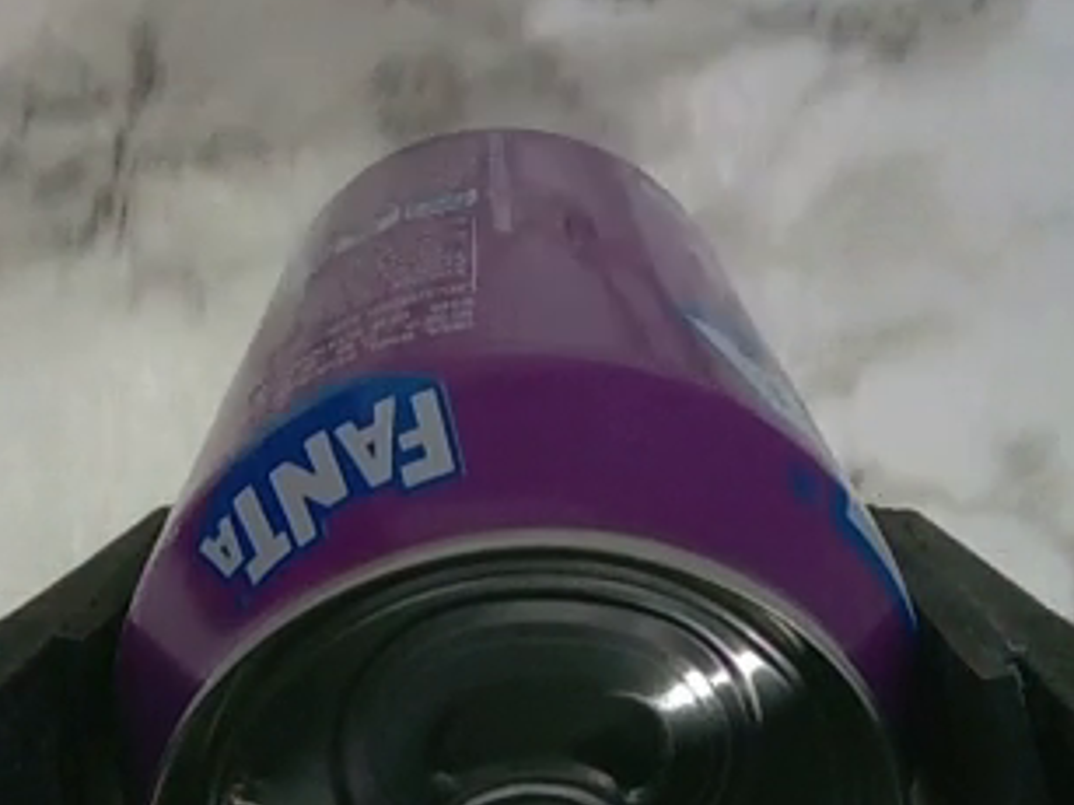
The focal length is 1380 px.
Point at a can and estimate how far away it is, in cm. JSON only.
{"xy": [516, 652], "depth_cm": 9.6}
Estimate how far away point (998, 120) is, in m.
0.231
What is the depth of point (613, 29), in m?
0.213
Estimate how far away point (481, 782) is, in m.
0.097
